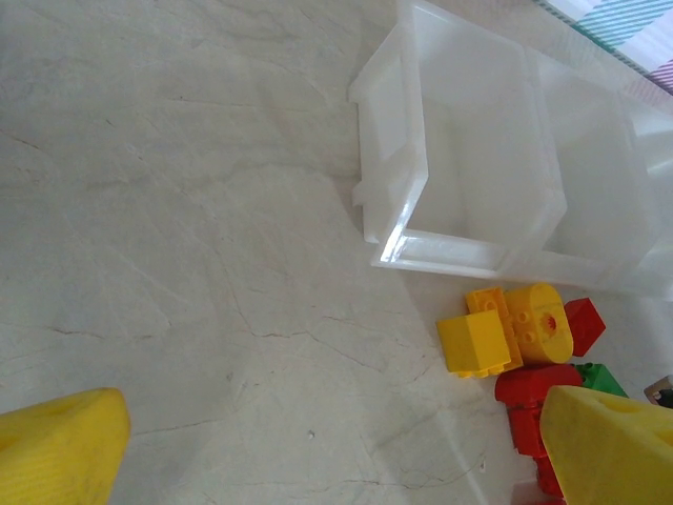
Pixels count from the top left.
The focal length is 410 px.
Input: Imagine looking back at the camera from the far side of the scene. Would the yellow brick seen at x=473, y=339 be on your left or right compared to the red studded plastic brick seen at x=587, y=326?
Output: right
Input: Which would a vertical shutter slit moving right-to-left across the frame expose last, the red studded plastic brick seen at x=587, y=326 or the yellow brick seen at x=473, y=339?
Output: the yellow brick
